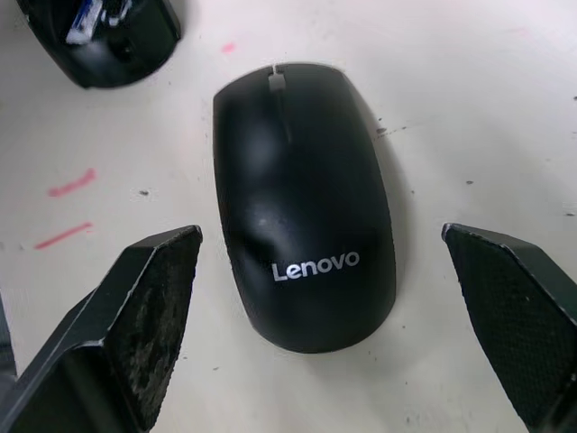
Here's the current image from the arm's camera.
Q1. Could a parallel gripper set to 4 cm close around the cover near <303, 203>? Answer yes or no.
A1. No.

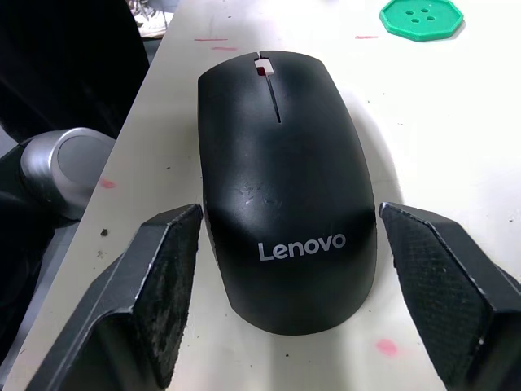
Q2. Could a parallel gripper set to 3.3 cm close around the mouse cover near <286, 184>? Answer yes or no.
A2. No.

